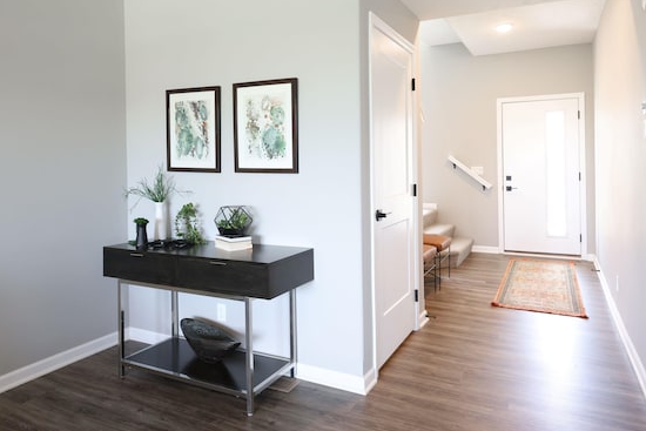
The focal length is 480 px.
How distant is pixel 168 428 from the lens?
7.71ft

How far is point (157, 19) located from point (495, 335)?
331cm

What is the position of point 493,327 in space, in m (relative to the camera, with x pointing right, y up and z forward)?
(1.34, -0.87, 3.80)

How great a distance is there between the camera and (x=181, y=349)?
10.2 feet

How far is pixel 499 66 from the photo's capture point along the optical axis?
6.61m

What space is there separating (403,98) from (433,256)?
1.93m

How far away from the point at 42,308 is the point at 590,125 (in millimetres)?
6345

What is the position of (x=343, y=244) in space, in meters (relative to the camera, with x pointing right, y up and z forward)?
(0.12, -0.16, 2.72)

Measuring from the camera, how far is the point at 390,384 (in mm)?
2815

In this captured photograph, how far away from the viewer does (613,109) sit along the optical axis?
156 inches

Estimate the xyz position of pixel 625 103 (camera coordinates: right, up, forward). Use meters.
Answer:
(2.08, 0.77, 3.34)

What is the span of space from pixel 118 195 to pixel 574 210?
18.5ft

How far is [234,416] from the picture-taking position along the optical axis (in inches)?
97.0

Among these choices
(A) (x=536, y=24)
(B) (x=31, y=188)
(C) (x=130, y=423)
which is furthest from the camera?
(A) (x=536, y=24)

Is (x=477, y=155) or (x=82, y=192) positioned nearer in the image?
(x=82, y=192)

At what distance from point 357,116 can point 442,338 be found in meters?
1.85

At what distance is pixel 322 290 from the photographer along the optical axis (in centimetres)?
280

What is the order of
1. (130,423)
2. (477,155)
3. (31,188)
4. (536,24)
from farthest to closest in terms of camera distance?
(477,155)
(536,24)
(31,188)
(130,423)

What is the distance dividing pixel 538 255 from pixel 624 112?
3526 mm

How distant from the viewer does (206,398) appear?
8.74 feet

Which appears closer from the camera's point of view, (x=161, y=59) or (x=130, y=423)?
(x=130, y=423)

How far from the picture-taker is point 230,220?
291 centimetres
